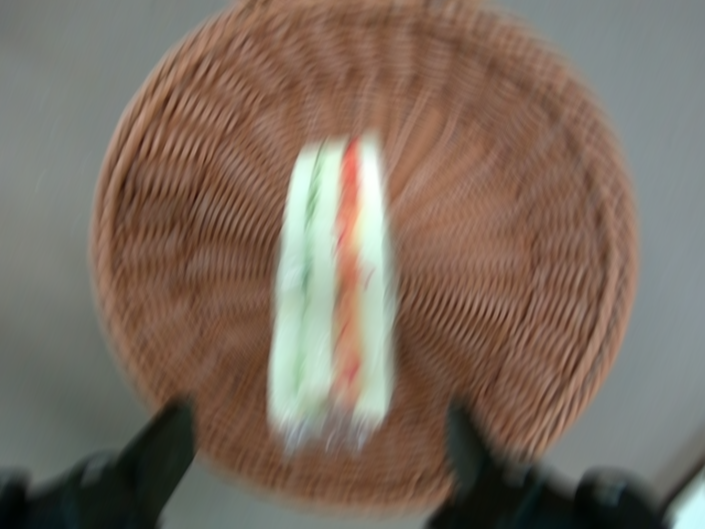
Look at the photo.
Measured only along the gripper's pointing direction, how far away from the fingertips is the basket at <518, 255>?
About 0.103 m.
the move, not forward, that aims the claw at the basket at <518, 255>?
Move 0.111 m to the right and 0.045 m up.
